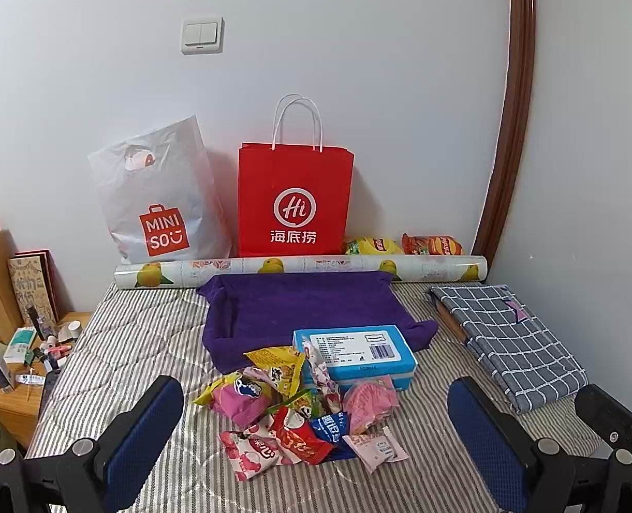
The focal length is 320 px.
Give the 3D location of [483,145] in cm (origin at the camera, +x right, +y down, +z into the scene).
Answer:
(46.6, -32.4, 76.8)

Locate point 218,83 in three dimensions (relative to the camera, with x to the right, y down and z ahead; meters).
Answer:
(-0.208, -0.379, 0.594)

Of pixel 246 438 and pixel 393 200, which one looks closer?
pixel 246 438

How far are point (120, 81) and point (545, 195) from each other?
104.8 cm

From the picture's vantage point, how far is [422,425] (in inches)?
14.07

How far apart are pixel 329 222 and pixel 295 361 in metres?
0.37

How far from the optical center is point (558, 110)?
56.2cm

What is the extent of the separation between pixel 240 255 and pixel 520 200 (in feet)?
2.46

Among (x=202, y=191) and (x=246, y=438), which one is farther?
(x=202, y=191)

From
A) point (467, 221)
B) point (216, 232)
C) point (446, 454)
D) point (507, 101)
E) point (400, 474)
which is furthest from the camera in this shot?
point (467, 221)

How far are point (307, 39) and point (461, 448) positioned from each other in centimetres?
79.6

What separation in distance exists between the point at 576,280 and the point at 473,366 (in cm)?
37.4

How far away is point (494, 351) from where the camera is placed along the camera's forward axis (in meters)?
0.45

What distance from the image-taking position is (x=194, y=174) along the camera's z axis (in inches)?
21.58

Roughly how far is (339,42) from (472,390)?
28.73 inches

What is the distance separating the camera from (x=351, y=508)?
9.91 inches

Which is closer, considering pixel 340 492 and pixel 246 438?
pixel 340 492

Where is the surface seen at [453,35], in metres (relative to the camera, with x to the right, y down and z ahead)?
(0.344, -0.573, 0.611)

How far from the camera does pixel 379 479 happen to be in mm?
286

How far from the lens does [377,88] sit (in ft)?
2.17

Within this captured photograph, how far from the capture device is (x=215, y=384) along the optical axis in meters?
0.33

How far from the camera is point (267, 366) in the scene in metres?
0.37

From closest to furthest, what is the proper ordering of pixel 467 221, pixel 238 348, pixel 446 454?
pixel 446 454 → pixel 238 348 → pixel 467 221
